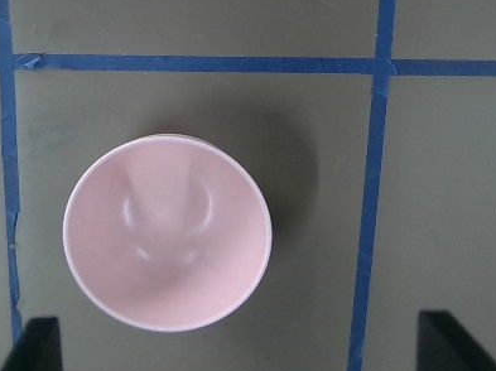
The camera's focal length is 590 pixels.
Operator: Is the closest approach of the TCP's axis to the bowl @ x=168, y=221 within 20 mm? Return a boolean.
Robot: False
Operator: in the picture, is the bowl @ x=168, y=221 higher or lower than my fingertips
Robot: Higher
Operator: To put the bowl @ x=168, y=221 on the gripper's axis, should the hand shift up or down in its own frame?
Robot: Down
